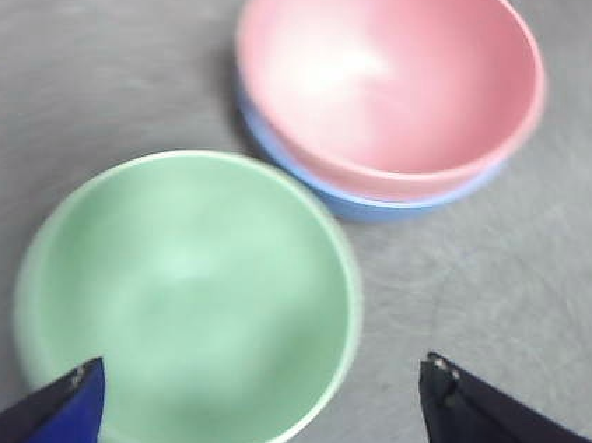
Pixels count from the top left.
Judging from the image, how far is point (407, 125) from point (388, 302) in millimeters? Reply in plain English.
It's about 113 millimeters.
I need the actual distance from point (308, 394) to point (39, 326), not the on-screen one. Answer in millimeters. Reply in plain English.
It's about 125 millimeters.
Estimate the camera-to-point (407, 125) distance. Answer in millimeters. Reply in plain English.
That's 406 millimeters.
